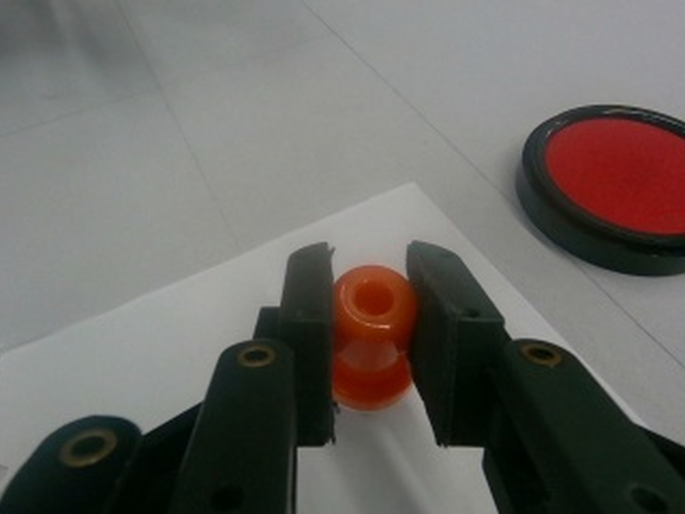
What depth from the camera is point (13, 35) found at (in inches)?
9.65

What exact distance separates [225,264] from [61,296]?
5.3 centimetres

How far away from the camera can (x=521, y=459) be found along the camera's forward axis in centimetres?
6.3

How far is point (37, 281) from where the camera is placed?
0.15 m

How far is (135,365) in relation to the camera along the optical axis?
0.13 meters

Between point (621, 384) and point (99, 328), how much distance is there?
0.15 meters

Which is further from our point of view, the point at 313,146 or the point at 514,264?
the point at 313,146

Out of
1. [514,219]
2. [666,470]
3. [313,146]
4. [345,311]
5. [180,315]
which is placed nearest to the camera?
[666,470]

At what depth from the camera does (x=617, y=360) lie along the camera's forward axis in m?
0.13

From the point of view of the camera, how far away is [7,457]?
116 millimetres

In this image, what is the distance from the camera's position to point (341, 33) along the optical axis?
237mm

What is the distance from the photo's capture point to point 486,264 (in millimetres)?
149

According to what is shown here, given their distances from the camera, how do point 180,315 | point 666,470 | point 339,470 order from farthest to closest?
point 180,315 → point 339,470 → point 666,470

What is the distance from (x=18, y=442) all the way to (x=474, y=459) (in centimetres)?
11.7

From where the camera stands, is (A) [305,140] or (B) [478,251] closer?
(B) [478,251]

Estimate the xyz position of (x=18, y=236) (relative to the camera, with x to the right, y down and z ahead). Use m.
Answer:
(-0.116, -0.007, 0.162)

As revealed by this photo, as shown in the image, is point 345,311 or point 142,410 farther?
point 142,410

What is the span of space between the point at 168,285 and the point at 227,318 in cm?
2.4

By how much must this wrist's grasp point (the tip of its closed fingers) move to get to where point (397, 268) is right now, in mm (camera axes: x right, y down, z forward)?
(12, -3, 37)

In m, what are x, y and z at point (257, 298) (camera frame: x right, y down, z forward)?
(-0.026, 0.013, 0.143)

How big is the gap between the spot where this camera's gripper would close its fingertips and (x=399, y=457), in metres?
0.04

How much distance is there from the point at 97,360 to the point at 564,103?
7.90 inches

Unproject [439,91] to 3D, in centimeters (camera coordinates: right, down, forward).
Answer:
(4.3, -7.3, 20.5)

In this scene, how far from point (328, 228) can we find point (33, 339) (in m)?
0.10

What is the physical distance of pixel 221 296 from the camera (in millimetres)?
144

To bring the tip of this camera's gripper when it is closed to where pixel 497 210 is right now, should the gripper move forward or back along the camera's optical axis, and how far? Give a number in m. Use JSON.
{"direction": "forward", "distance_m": 0.050}

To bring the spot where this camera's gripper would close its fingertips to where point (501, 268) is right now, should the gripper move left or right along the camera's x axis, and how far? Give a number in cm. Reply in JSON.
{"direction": "right", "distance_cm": 4.5}
